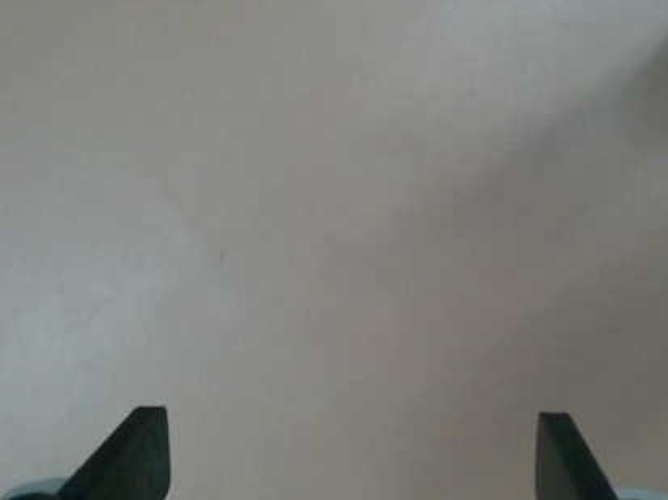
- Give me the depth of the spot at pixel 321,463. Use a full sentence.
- The spot at pixel 321,463 sits 0.517 m from the camera.
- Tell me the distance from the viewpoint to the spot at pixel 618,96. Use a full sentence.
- The picture puts the spot at pixel 618,96 at a depth of 0.512 m.
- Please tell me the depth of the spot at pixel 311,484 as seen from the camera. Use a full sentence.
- In this image, the depth of the spot at pixel 311,484 is roughly 0.517 m.
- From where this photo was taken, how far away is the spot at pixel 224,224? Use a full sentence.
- The spot at pixel 224,224 lies at roughly 0.501 m from the camera.
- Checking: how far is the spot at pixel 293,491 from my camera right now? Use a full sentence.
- The range from the camera to the spot at pixel 293,491 is 0.517 m.
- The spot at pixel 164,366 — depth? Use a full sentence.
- The distance between the lens and the spot at pixel 164,366 is 0.505 m.
